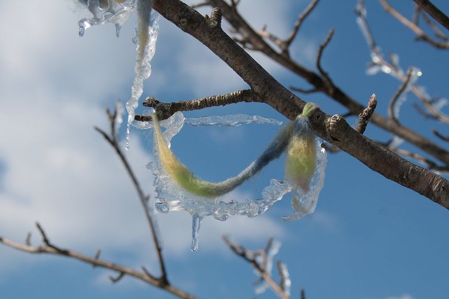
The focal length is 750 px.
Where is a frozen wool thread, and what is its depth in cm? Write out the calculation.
Position in the image: (283, 141)
Edge pixels: (167, 172), (314, 148)
Size in the image = sqrt((314 - 167)^2 + (172 - 148)^2) = 149 px
Physical size ≈ 9.7 cm
Distance = focal length * physical size / size in the image = 750 * 9.7 / 149 = 48.8 cm
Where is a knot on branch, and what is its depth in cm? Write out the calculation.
Position in the image: (336, 126)
Edge pixels: (333, 139), (337, 114)
Size in the image = sqrt((337 - 333)^2 + (139 - 114)^2) = 25 px
Physical size ≈ 1.6 cm
Distance = focal length * physical size / size in the image = 750 * 1.6 / 25 = 48.0 cm
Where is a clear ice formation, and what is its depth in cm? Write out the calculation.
Position in the image: (218, 205)
Edge pixels: (146, 167), (317, 194)
Size in the image = sqrt((317 - 146)^2 + (194 - 167)^2) = 173 px
Physical size ≈ 11.4 cm
Distance = focal length * physical size / size in the image = 750 * 11.4 / 173 = 49.4 cm
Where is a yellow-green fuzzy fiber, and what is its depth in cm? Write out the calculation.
Position in the image: (301, 161)
Edge pixels: (302, 136), (304, 192)
Size in the image = sqrt((304 - 302)^2 + (192 - 136)^2) = 56 px
Physical size ≈ 3.7 cm
Distance = focal length * physical size / size in the image = 750 * 3.7 / 56 = 49.6 cm
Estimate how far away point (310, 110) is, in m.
0.474
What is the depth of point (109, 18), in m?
0.484
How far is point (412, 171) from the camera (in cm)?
48.3
